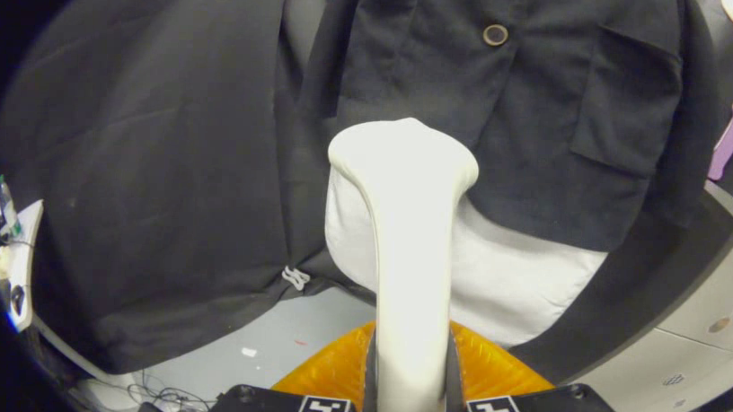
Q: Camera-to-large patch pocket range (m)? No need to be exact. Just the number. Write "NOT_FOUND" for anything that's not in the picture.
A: 0.16
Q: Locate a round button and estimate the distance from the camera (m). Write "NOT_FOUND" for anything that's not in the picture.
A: (494, 34), 0.20 m
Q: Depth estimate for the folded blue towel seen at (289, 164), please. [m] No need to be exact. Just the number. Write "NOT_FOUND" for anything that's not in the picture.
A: NOT_FOUND
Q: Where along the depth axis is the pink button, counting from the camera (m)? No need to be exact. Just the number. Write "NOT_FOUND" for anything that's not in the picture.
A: NOT_FOUND
